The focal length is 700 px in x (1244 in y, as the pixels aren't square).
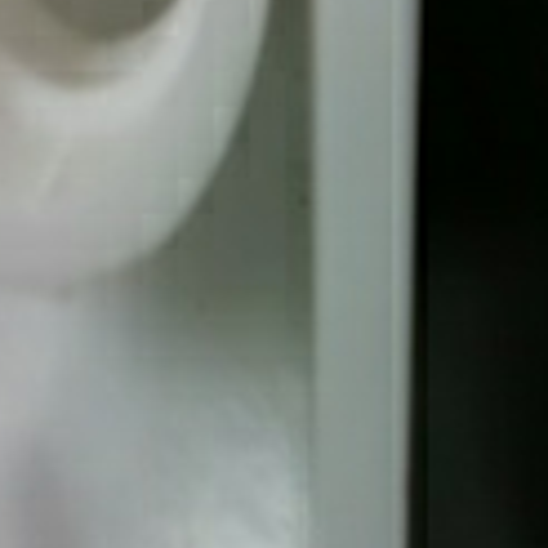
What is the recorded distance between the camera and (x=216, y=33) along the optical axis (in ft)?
0.255

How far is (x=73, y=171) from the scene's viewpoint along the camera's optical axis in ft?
0.272

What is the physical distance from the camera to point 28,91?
0.084m

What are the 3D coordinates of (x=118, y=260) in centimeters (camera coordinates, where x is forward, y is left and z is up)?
(8.3, 1.8, 0.1)

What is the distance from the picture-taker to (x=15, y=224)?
8.2 cm

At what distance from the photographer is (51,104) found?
84 millimetres

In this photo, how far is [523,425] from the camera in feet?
0.322

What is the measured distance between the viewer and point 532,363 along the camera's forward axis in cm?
9.6

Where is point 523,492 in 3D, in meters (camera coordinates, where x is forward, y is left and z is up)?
(0.100, -0.036, -0.018)

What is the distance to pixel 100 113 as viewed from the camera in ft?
0.273

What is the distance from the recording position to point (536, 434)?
3.88 inches

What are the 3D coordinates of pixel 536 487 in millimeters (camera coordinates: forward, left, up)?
(100, -38, -17)
